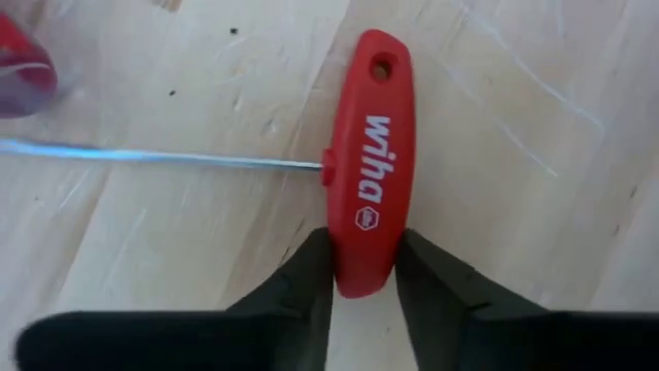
**Question:** What's the distance between the red T-key at (370, 155) and pixel (10, 325)?
1. 6.4 cm 2. 10.6 cm 3. 2.3 cm 4. 3.9 cm
**Answer:** 2

**Question:** Compute the depth of pixel (400, 83) in camera coordinates.
1. 35.9 cm 2. 17.6 cm 3. 4.2 cm 4. 8.6 cm
**Answer:** 4

**Question:** Camera-to-red T-key at (370, 155) range?
1. 8.6 cm 2. 14.5 cm 3. 5.1 cm 4. 24.4 cm
**Answer:** 1

**Question:** Work out how far pixel (459, 87) is from the camera's viewpoint.
1. 3.2 cm 2. 5.6 cm 3. 9.8 cm 4. 17.0 cm
**Answer:** 3

**Question:** From this vantage point, how far off is pixel (82, 148)?
1. 20.2 cm 2. 8.5 cm 3. 5.5 cm 4. 13.1 cm
**Answer:** 2

**Question:** How far from the camera would you say pixel (584, 128) is?
1. 43.6 cm 2. 10.6 cm 3. 21.5 cm
**Answer:** 2

